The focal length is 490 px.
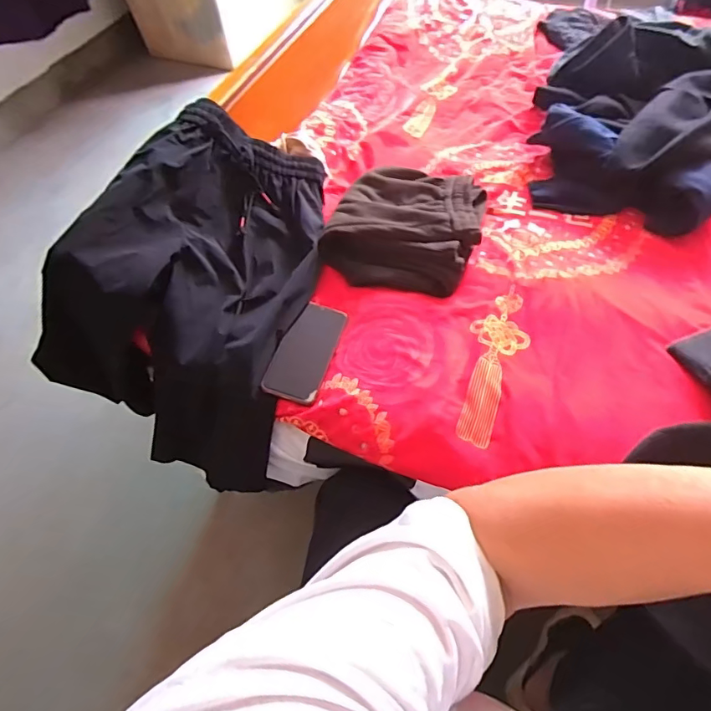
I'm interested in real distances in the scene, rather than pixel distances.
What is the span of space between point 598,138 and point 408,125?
373mm

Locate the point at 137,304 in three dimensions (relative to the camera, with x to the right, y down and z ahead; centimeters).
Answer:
(-28.1, -6.5, 63.9)

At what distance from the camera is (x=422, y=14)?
1252mm

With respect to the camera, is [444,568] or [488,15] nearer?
[444,568]

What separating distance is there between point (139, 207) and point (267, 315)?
21.6 centimetres

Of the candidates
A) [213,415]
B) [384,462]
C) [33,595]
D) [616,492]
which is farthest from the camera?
[33,595]

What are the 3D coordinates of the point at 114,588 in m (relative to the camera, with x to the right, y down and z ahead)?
(-0.591, 0.570, 1.212)

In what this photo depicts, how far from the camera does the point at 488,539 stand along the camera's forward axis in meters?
0.288

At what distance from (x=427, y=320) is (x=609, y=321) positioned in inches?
9.92

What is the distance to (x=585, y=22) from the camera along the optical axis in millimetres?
1168

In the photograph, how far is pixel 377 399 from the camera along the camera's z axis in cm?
63.6

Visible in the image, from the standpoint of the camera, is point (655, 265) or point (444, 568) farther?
point (655, 265)

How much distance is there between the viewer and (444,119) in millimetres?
1077

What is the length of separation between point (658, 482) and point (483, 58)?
1.200 metres

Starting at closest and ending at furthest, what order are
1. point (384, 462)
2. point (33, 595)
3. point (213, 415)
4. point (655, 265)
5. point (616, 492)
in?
1. point (616, 492)
2. point (384, 462)
3. point (213, 415)
4. point (655, 265)
5. point (33, 595)

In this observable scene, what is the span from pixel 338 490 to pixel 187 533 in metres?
0.693

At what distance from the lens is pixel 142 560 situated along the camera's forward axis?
3.975ft

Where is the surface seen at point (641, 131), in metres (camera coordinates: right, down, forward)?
(0.494, -0.386, 0.854)

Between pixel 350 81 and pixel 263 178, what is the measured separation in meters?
0.514

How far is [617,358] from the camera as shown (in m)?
0.658

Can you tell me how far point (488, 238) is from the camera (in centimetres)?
83.6

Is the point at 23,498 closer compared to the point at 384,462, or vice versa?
the point at 384,462

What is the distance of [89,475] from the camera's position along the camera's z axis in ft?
4.071
